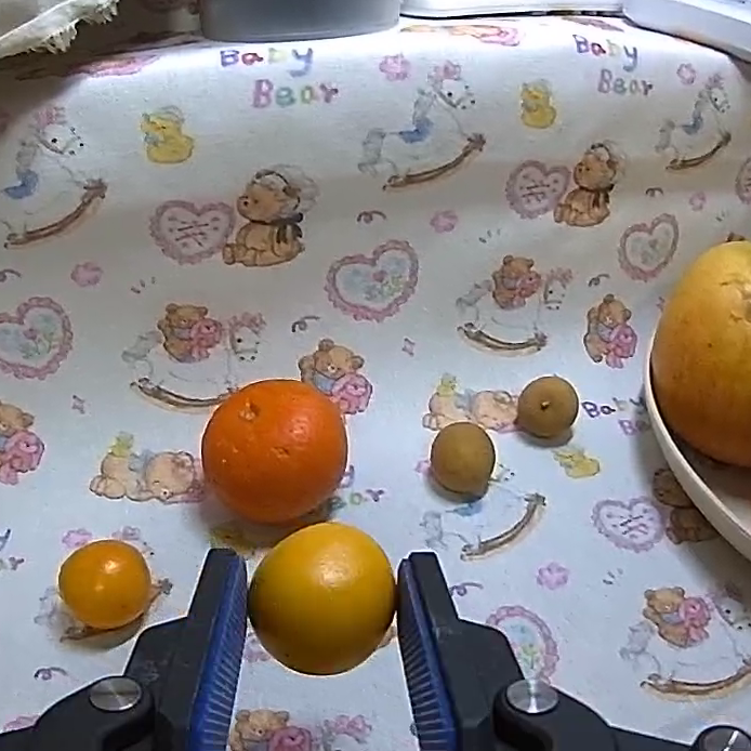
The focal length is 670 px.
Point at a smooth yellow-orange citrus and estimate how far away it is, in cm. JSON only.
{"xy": [324, 598], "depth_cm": 11.0}
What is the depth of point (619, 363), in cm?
28.2
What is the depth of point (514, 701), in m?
0.074
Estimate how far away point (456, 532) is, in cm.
21.8
